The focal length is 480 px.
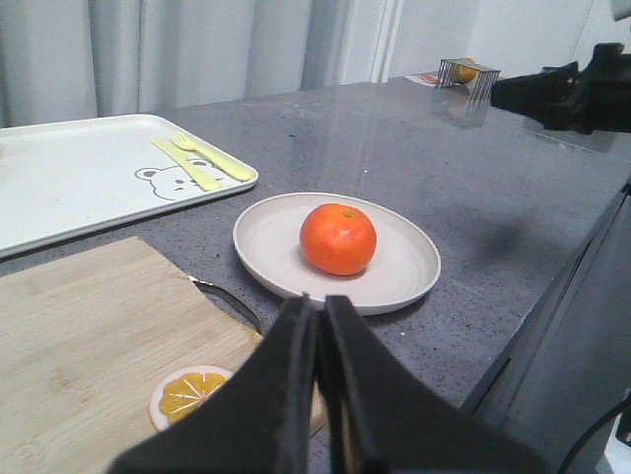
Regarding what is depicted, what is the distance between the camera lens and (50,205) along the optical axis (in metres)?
0.49

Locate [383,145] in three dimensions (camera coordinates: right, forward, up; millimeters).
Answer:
(113, 823, 118)

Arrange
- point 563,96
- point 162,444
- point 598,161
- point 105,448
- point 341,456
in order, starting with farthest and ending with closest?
point 598,161 → point 563,96 → point 105,448 → point 341,456 → point 162,444

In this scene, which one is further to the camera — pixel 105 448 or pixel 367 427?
pixel 105 448

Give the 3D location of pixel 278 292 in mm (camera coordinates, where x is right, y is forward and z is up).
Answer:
(-31, 397, -64)

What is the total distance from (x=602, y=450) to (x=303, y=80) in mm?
894

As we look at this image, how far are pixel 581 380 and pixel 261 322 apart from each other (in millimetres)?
971

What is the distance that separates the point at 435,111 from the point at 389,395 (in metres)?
1.08

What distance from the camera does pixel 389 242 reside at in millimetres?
512

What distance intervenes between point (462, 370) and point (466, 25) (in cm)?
134.0

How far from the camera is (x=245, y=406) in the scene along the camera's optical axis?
7.1cm

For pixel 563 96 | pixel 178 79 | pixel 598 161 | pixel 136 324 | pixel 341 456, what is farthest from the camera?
pixel 598 161

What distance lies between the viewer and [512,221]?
0.63 m

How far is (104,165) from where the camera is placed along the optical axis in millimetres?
586

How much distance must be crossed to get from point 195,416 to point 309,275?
379mm

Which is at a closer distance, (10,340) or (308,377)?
(308,377)

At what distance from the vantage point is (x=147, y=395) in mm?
295

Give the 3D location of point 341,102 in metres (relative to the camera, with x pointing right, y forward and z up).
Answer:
(0.054, 1.039, 0.242)

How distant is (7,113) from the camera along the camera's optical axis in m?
0.67

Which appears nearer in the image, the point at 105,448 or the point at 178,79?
the point at 105,448

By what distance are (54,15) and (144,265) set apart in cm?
43.3

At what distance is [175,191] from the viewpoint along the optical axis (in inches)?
21.78

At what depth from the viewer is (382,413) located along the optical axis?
6.9cm
